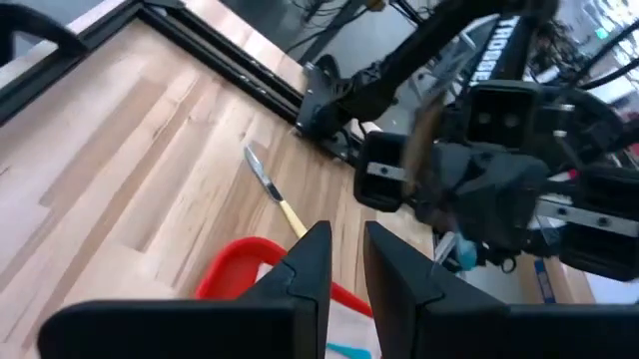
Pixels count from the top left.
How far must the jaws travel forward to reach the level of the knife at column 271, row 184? The along-axis distance from the fingertips to the knife at column 271, row 184 works out to 15.5 inches.
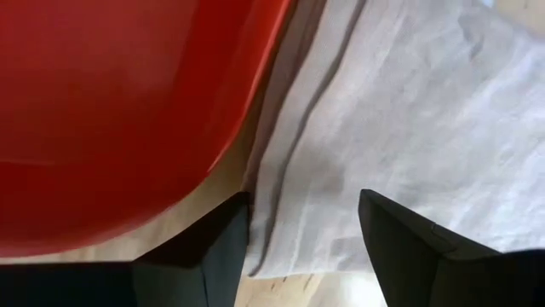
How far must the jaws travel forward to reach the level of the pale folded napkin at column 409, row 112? The along-axis distance from the fingertips to the pale folded napkin at column 409, row 112 works out to 0.6 inches.
